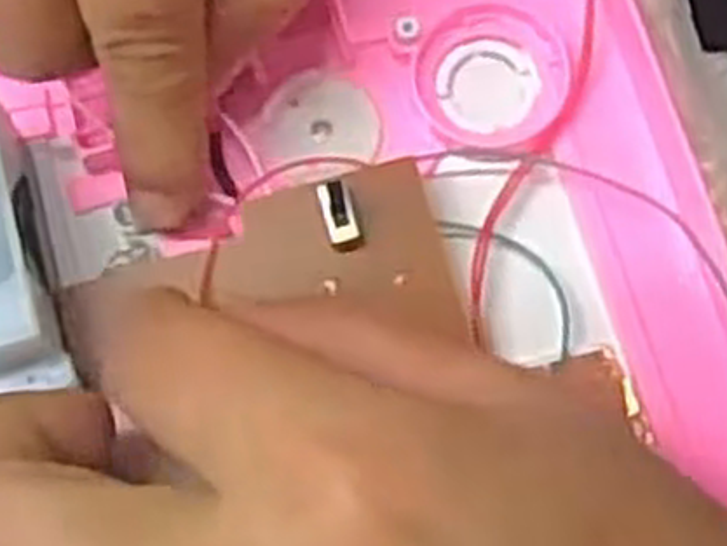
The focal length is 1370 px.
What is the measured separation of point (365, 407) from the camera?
0.618 feet

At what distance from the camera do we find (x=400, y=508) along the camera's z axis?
0.18 metres

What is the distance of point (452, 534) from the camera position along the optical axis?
7.10 inches

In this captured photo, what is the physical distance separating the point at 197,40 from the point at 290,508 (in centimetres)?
8.8

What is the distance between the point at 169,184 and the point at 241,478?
8.6 cm

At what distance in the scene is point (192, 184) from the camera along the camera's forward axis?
9.99 inches

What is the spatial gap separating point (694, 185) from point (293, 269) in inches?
3.08

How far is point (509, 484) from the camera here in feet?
0.61

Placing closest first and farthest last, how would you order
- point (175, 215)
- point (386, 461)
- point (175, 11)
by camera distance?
point (386, 461), point (175, 11), point (175, 215)

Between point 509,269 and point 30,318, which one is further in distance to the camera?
point 509,269

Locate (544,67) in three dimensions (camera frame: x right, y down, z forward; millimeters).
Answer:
(36, -41, 278)

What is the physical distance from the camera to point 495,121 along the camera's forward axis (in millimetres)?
277

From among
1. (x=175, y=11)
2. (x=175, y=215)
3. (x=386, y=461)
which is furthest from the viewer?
(x=175, y=215)

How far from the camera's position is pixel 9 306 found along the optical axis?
22.6cm

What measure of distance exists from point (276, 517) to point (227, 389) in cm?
2.2

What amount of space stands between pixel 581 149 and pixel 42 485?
0.437 feet

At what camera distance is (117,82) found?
0.24 m

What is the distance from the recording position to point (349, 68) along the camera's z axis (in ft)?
0.91

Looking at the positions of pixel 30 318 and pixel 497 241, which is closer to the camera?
pixel 30 318

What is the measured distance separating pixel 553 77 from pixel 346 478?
0.12 m

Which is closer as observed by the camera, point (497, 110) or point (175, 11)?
point (175, 11)

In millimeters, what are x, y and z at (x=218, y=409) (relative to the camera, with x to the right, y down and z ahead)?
(-20, 19, 191)

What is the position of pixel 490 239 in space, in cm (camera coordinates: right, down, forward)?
(2.4, -0.6, 26.7)
